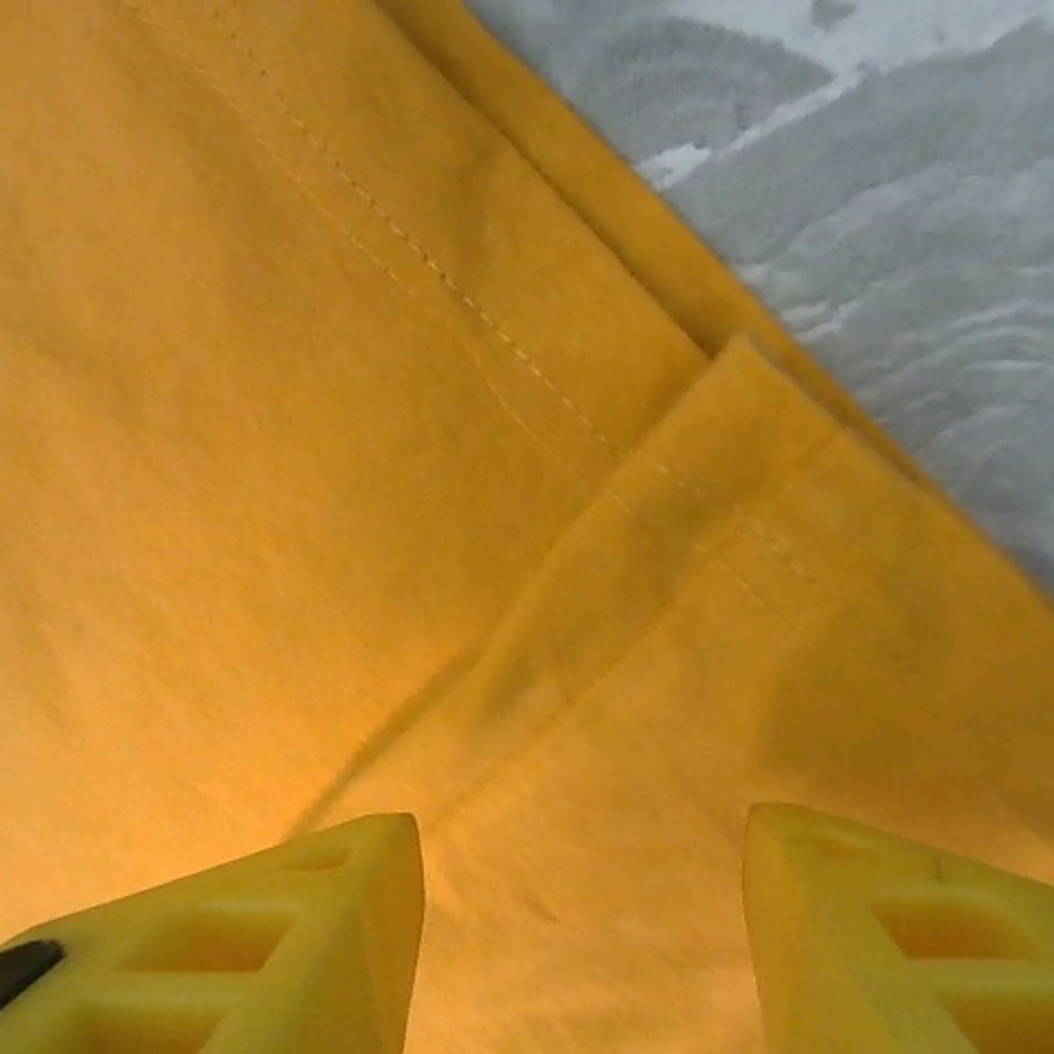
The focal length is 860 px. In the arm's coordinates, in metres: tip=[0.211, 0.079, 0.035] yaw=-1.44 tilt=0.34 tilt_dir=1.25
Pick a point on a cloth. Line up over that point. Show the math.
Cloth: at (341, 460)
Where the gripper would land: (635, 746)
Error right in the picture ~ -0.038 m
Error up in the picture ~ 0.038 m
Picture right, in the arm's axes = (cos(yaw), sin(yaw)) = (cos(-1.44), sin(-1.44)) = (0.130, -0.991)
Picture up, in the arm's axes = (-sin(yaw), cos(yaw)) = (0.991, 0.130)
Move = error right * picture right + error up * picture up = -0.038 * (0.130, -0.991) + 0.038 * (0.991, 0.130) = (0.033, 0.043) m
New position = tip + move = (0.211, 0.079) + (0.033, 0.043) = (0.244, 0.122) m
Length of the move = sqrt(0.033**2 + 0.043**2) = 0.054 m
Lined up to begin with (within 0.02 m)? 0.054 >= 0.02, so no
